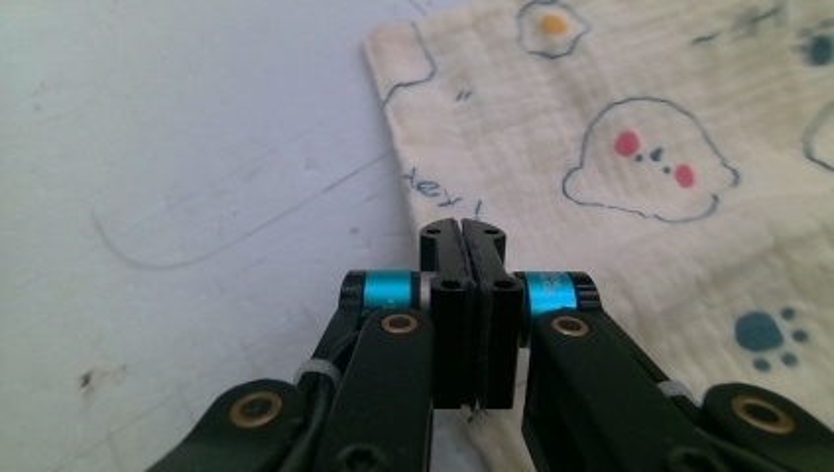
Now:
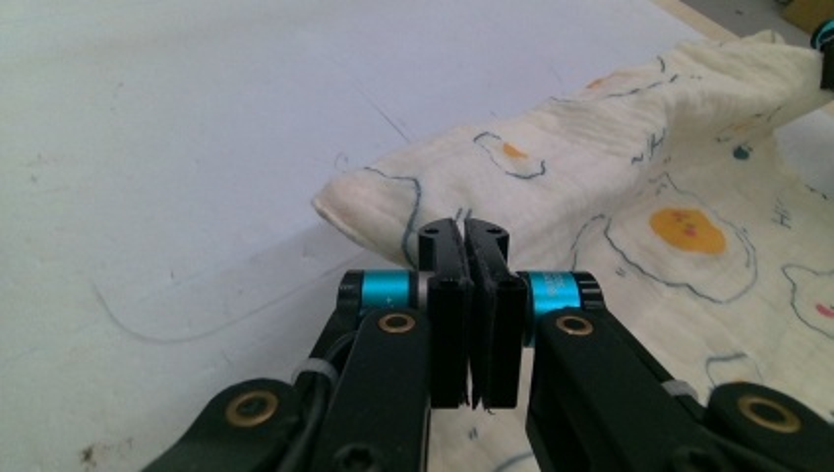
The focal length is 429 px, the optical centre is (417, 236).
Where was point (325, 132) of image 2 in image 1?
[334, 25]
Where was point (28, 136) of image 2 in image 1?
[31, 65]
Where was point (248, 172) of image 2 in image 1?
[247, 80]
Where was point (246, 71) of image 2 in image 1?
out of view
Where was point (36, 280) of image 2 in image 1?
[40, 209]
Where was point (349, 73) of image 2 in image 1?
out of view
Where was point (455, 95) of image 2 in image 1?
out of view
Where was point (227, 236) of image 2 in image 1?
[223, 153]
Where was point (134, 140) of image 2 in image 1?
[131, 58]
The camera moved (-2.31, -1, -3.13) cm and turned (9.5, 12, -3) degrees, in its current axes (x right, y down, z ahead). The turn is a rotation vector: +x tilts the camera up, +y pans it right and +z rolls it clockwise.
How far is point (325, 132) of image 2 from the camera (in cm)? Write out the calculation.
In image 1: (334, 25)
Lens distortion: small
Corrected for the turn = (334, 25) rotated by (-9.5, -12, 3) degrees = (254, 92)
Parallax in x = 254 - 325 = -71 px
Pixels from centre = 254 - 417 = -163 px
Depth = (focal length * move right - pixels from centre * move ahead) / parallax = (429 * (-2.31) - (-163) * (-3.13)) / (-71) = (-990.99 - 510.19) / (-71) = -1501.18 / (-71) = 21.1 cm
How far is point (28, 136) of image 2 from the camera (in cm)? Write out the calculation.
In image 1: (31, 65)
Lens distortion: small
Corrected for the turn = (31, 65) rotated by (-9.5, -12, 3) degrees = (-126, 86)
Parallax in x = -126 - 28 = -154 px
Pixels from centre = -126 - 417 = -543 px
Depth = (focal length * move right - pixels from centre * move ahead) / parallax = (429 * (-2.31) - (-543) * (-3.13)) / (-154) = (-990.99 - 1699.59) / (-154) = -2690.58 / (-154) = 17.5 cm
